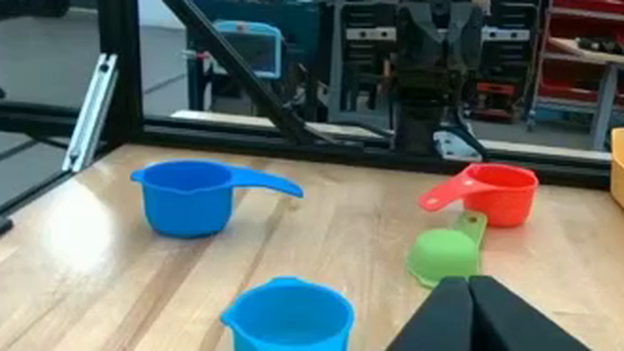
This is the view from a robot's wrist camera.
Centering the tool tip on the blue cup at (178, 210) calls for a sideways translation of 8 inches left.
The blue cup at (178, 210) has a depth from the camera of 20 inches.
